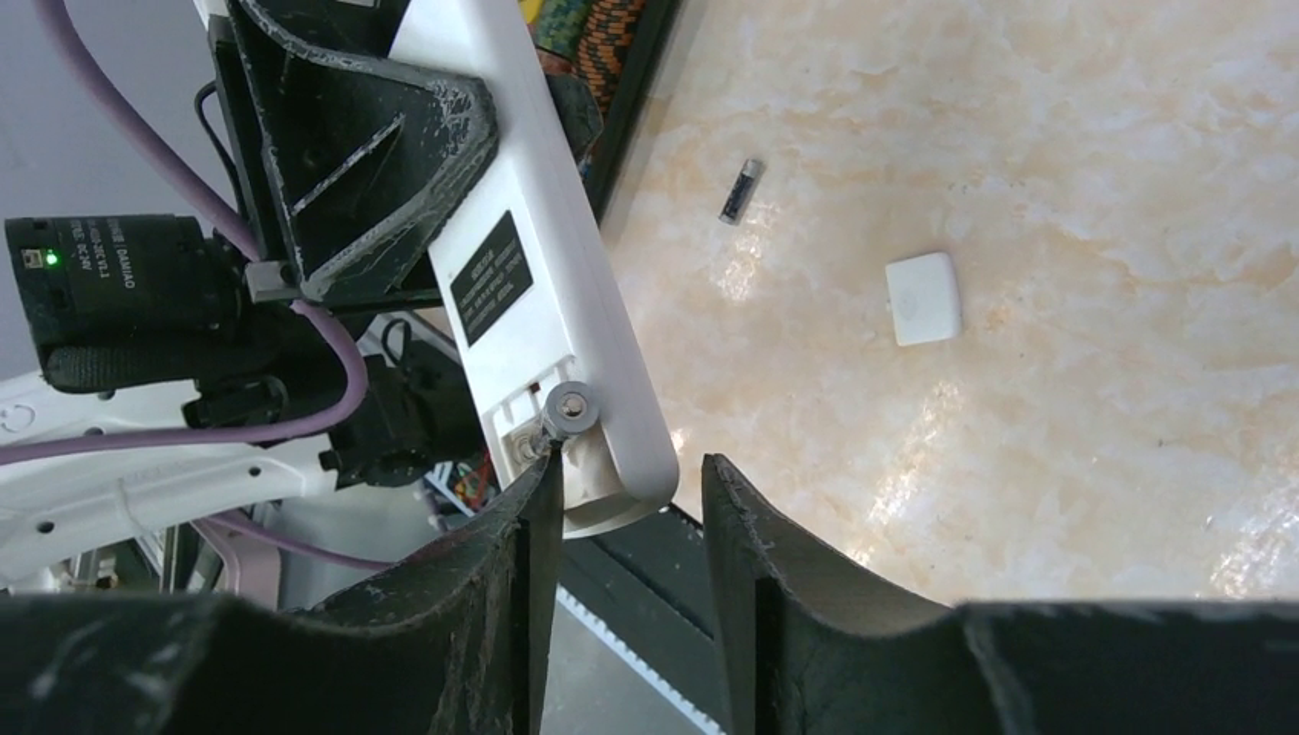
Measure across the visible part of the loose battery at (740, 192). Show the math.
Actual size ≈ 4.3 cm
Opposite edges: (726, 222), (756, 162)
Size in pixels = √((756 - 726)² + (222 - 162)²) = 67 px
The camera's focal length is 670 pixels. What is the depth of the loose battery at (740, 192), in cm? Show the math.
Depth = focal length × actual size / size in pixels = 670 × 4.3 / 67 = 43.0 cm
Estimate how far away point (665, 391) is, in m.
0.479
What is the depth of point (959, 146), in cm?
36.5
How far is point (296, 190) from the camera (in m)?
0.176
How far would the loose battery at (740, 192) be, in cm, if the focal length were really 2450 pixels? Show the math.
Depth = focal length × actual size / size in pixels = 2450 × 4.3 / 67 = 157.2 cm
